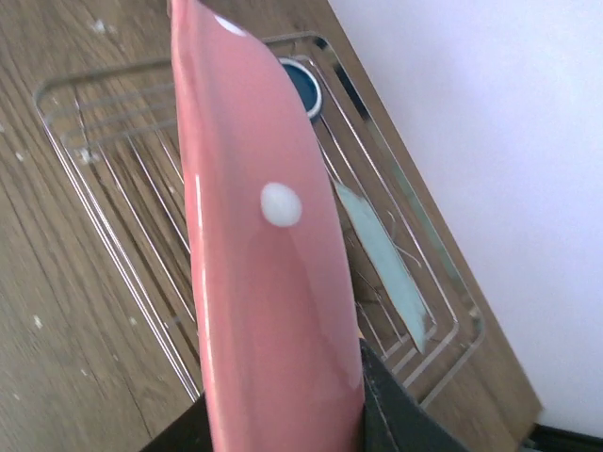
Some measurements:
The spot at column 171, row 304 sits 380 millimeters from the camera.
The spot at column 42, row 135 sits 366 millimeters from the camera.
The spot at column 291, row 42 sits 553 millimeters from the camera.
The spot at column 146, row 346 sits 360 millimeters from the camera.
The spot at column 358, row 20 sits 588 millimeters from the camera.
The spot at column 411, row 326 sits 313 millimeters from the camera.
